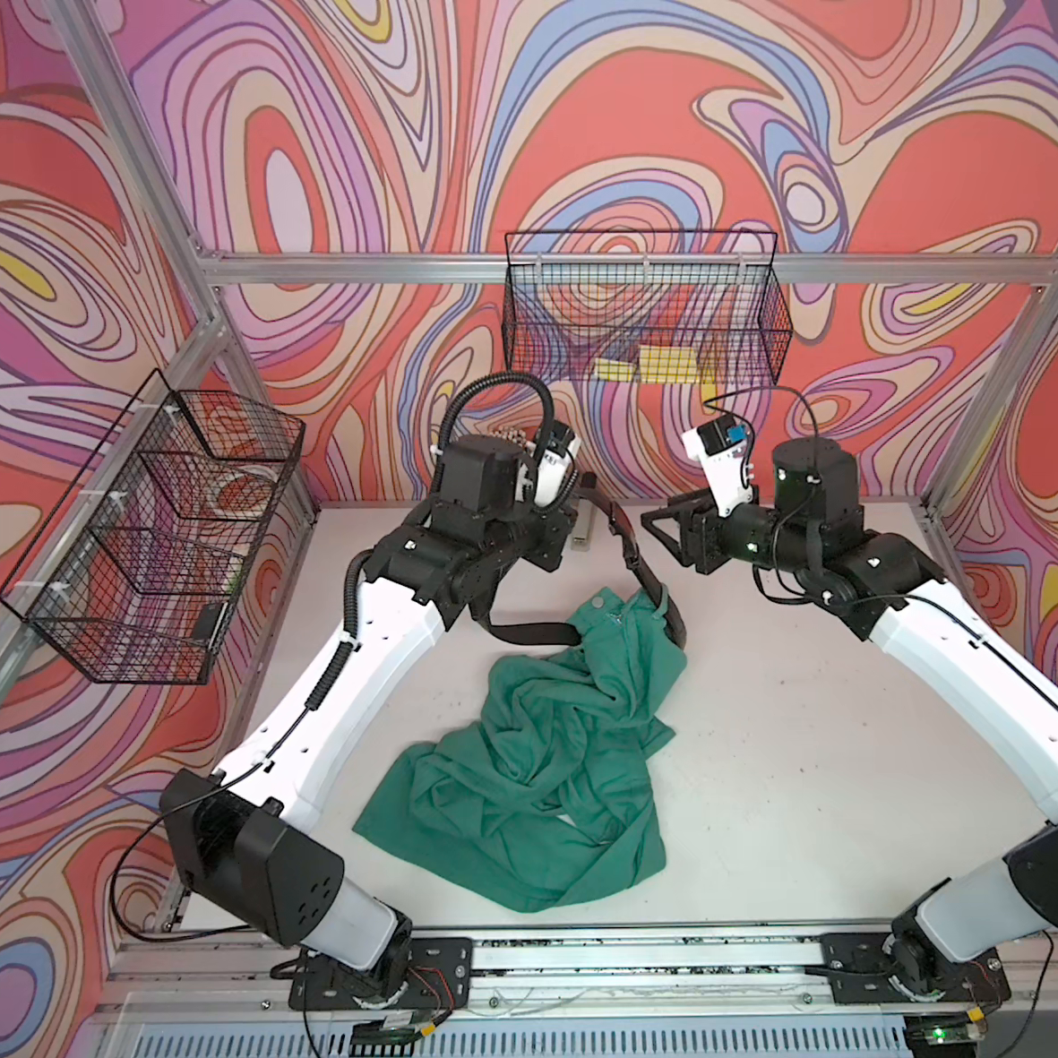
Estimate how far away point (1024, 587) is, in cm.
101.7
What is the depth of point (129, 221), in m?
0.801
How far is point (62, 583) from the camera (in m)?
0.648
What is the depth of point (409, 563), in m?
0.521
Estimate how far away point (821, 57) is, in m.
0.765
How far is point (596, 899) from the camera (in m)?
0.785
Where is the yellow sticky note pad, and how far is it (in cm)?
(663, 369), 85.3 cm
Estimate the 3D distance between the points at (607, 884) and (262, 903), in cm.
45.2
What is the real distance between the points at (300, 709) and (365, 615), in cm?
8.0
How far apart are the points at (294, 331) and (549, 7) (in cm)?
55.1
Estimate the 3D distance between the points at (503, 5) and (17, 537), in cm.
75.7
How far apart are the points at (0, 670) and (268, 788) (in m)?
0.383
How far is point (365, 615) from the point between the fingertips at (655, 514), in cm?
35.2
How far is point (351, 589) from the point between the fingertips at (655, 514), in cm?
35.3
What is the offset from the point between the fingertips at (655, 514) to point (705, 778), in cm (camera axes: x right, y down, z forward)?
8.4, 34.8, 16.4
